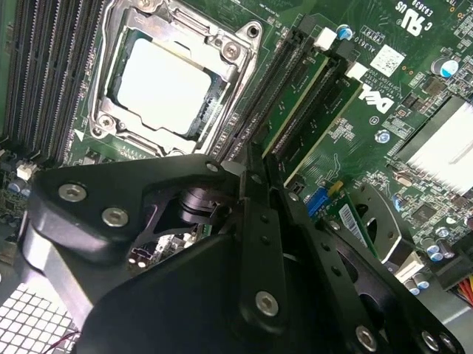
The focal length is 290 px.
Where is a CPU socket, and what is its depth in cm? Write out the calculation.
Pixel: (174, 71)
Edge pixels: (98, 64), (241, 94)
Size in the image = sqrt((241 - 98)**2 + (94 - 64)**2) = 146 px
Physical size ~ 7.8 cm
Distance = focal length * physical size / size in the image = 290 * 7.8 / 146 = 15.5 cm
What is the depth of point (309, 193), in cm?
19.2
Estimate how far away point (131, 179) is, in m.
0.09
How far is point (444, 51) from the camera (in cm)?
14.3
